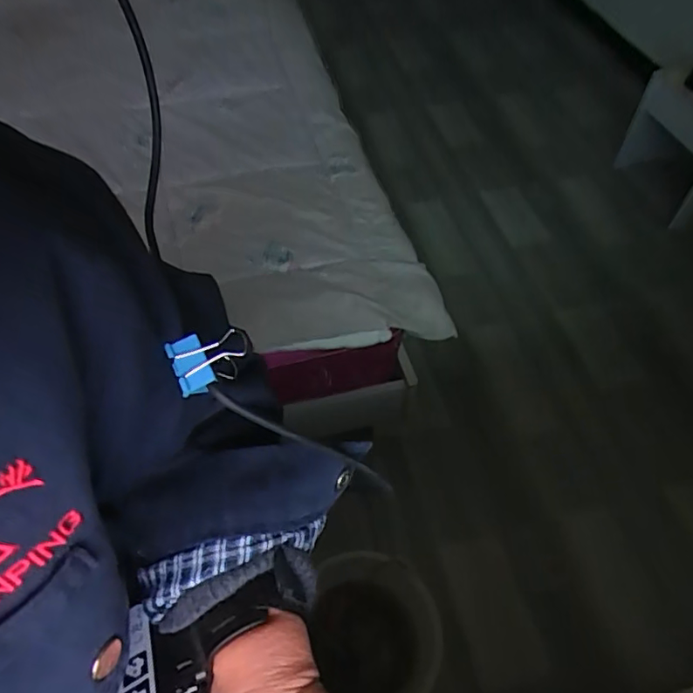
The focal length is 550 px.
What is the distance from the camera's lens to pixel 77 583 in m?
0.181

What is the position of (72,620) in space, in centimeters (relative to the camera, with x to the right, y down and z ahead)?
(-9.0, 9.0, 18.3)

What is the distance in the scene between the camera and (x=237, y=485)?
27.5 cm

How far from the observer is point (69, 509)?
0.180 m

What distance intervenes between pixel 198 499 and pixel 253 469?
30 millimetres

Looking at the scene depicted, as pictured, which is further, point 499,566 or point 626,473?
point 626,473

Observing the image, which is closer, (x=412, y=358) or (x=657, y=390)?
(x=412, y=358)

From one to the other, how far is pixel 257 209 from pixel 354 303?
1.107 feet

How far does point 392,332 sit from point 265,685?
0.841 meters

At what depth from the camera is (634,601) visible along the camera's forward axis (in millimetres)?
1187

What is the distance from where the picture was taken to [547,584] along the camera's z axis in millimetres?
1203

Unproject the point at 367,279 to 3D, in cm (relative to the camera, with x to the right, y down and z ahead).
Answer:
(4.2, -13.0, 107.7)

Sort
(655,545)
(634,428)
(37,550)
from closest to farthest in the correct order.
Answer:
(37,550) → (655,545) → (634,428)

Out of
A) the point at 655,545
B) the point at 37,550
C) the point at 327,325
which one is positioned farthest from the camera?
the point at 655,545

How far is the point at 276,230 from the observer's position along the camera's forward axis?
1.156m

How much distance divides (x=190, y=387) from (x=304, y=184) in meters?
1.003

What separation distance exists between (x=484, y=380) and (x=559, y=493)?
0.323 m

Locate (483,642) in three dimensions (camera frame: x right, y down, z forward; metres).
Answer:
(0.287, 0.618, 1.154)

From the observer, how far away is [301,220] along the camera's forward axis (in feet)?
3.688

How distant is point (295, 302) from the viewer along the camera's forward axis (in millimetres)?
1006

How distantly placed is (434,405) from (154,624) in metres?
1.049

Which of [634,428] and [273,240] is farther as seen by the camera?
[634,428]

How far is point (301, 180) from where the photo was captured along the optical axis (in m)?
1.194
